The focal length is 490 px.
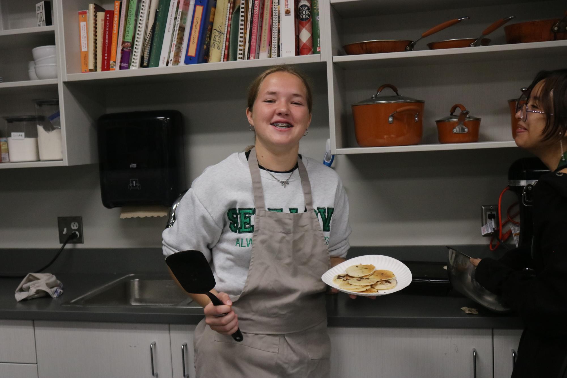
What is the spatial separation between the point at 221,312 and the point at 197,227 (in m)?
0.25

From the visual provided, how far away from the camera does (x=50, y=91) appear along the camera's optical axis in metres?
2.03

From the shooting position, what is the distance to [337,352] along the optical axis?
1512mm

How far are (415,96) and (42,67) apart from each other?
143 centimetres

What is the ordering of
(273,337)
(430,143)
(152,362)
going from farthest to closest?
(430,143) > (152,362) > (273,337)

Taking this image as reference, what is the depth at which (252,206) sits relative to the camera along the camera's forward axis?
4.29 ft

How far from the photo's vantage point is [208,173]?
1334 millimetres

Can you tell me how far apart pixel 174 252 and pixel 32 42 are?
50.2 inches

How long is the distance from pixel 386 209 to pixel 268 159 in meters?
0.78

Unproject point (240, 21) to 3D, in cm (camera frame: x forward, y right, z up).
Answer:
(172, -15, 59)

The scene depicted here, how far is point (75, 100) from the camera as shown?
189 cm

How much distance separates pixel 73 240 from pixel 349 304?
1294mm

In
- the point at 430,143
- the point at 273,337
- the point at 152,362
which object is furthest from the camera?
the point at 430,143

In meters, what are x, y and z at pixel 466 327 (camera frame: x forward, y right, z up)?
(1.44, 0.54, -0.41)

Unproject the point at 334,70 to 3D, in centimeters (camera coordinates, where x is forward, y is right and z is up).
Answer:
(165, 17, 40)

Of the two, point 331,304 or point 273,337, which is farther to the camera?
point 331,304

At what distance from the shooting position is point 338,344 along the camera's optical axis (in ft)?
4.95

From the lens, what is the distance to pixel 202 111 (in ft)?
6.73

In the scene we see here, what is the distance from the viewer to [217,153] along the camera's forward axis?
80.8 inches

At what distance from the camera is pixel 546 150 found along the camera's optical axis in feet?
4.13

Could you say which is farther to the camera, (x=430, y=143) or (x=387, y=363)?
(x=430, y=143)

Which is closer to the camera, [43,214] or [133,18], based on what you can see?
[133,18]

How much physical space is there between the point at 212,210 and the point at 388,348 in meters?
0.69
